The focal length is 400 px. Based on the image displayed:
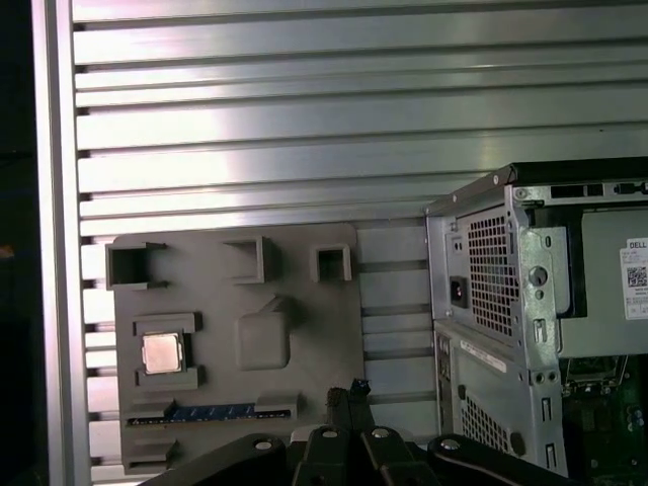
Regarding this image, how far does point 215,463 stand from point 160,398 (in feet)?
0.974

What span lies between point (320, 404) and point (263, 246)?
150mm

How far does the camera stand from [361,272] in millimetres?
368

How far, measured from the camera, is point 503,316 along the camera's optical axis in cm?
24.9

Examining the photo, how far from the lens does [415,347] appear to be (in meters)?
0.365

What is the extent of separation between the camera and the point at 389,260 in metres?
0.368

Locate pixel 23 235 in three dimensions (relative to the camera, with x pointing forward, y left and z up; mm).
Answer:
(1217, 917, 40)

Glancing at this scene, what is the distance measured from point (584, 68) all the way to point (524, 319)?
0.311m

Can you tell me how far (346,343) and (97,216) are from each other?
25.8cm

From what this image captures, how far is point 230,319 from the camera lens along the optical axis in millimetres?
358

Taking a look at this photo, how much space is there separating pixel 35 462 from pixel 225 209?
4.296 ft

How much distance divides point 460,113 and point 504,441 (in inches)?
10.99

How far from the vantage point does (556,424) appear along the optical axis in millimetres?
194

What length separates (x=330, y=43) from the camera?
0.374 metres

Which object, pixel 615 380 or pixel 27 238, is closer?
pixel 615 380

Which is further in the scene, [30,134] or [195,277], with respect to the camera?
[30,134]

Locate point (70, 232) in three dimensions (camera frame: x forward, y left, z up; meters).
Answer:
(0.366, 0.232, 0.015)

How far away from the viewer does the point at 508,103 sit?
37.3 cm

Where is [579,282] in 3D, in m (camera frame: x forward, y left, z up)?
(0.198, -0.128, -0.017)

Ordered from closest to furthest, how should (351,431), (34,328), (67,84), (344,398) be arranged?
1. (351,431)
2. (344,398)
3. (67,84)
4. (34,328)

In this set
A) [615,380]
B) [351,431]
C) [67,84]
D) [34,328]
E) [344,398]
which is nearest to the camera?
[351,431]

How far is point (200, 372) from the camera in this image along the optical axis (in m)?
0.356

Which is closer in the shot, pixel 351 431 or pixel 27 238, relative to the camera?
pixel 351 431
